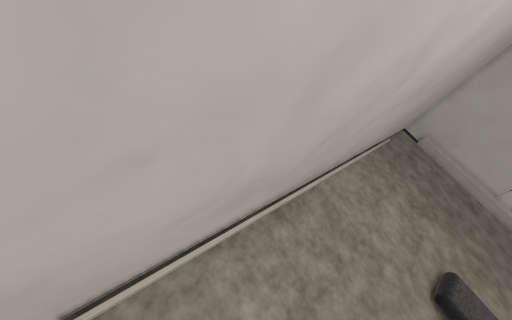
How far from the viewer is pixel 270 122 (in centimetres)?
48.9

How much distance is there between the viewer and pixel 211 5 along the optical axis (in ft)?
0.689

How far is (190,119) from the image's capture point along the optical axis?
0.326 m

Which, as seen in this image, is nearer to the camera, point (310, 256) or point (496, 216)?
point (310, 256)

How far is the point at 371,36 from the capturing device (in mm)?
435

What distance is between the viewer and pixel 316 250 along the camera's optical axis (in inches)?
55.85

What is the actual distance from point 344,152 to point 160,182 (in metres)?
1.423

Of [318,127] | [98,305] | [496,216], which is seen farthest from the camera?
[496,216]

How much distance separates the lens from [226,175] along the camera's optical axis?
59.9cm

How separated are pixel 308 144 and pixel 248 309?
0.905 metres

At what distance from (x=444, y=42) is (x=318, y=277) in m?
1.312

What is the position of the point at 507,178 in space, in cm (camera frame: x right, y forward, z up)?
(283.4, 238.5, -20.8)

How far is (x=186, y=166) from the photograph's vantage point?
0.433 m

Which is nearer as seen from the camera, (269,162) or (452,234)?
(269,162)

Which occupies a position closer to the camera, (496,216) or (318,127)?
(318,127)

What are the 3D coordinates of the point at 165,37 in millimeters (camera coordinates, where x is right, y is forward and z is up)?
(-90, 210, 121)

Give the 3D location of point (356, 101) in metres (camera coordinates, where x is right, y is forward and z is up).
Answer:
(0.347, 0.731, 0.202)

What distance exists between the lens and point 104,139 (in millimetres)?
266

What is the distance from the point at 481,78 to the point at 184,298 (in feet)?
11.380

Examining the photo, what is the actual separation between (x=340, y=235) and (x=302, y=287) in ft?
1.657

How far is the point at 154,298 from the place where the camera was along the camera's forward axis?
0.985m

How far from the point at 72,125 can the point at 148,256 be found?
749 millimetres

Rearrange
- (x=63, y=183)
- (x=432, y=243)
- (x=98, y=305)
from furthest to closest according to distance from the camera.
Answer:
(x=432, y=243)
(x=98, y=305)
(x=63, y=183)
